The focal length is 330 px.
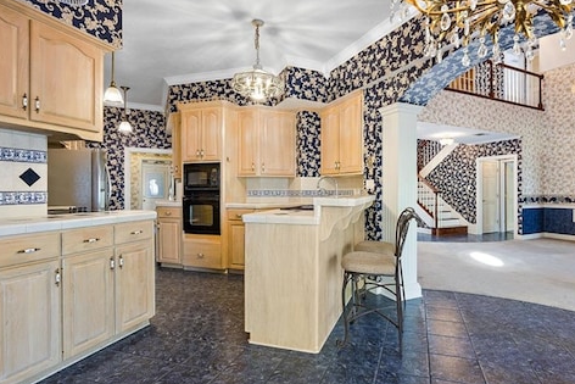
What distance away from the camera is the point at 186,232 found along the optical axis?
4.89m

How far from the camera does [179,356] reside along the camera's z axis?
91.9 inches

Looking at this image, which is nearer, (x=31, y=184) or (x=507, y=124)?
(x=31, y=184)

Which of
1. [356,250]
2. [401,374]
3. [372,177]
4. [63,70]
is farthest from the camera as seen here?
[372,177]

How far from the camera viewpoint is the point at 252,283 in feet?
8.21

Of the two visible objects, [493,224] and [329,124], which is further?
[493,224]

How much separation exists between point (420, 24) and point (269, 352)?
2.87 meters

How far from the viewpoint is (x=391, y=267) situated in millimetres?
2296

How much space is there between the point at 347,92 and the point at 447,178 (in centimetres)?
632

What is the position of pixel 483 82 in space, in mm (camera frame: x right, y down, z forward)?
(4230, -2364, 6793)

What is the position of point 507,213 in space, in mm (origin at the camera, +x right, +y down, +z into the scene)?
(6160, 608, 8740)

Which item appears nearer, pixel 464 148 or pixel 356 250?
pixel 356 250

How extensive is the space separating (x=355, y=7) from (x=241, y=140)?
8.03ft

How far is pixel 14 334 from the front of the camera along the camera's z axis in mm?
1919

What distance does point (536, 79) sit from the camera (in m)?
7.50

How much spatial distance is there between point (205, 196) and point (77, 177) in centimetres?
192

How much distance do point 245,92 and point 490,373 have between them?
304 centimetres

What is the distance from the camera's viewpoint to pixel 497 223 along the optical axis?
8.64 metres

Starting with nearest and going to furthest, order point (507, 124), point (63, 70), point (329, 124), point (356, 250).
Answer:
point (63, 70), point (356, 250), point (329, 124), point (507, 124)

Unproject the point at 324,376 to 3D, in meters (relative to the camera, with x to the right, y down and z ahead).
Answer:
(0.23, 1.11, 2.00)

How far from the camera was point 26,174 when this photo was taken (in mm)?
2612

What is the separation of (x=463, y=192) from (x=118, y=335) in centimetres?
863

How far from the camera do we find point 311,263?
231 cm
